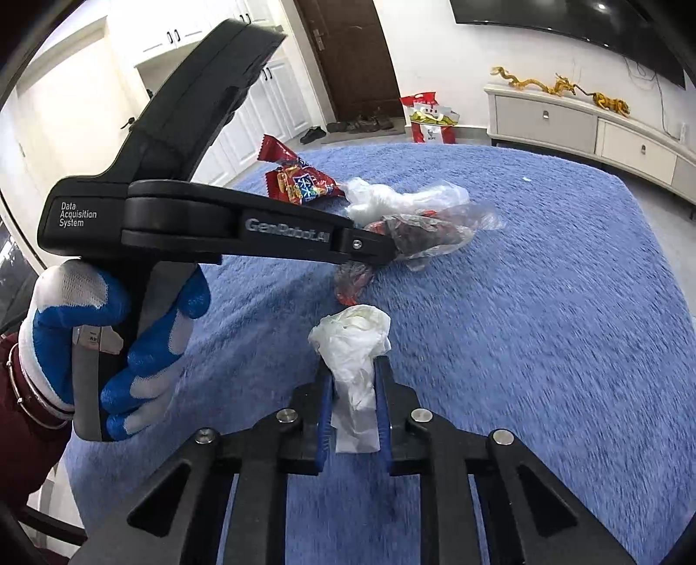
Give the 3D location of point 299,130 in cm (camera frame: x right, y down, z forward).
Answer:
(-53.3, -162.8, 224.7)

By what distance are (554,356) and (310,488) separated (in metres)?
0.135

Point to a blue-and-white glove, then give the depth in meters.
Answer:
(148,353), 0.080 meters

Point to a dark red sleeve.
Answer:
(26, 434)

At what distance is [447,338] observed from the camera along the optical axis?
0.132 meters

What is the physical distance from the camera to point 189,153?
0.215ft

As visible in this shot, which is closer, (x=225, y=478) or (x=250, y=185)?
(x=225, y=478)

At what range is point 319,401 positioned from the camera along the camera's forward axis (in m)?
0.085

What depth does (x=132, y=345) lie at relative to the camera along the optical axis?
0.078 m

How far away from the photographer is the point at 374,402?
101 mm

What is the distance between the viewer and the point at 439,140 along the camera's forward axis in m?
1.376

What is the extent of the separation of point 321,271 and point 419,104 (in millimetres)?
1600

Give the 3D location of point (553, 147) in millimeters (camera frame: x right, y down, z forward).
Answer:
(1059, -789, 957)

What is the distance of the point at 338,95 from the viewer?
2139 mm

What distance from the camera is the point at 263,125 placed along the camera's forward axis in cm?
187.9

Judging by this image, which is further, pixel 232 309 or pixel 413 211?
pixel 232 309

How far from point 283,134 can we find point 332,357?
259.1 centimetres

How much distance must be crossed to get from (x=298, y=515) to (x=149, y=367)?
9.2 cm

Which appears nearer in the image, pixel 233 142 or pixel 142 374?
pixel 142 374
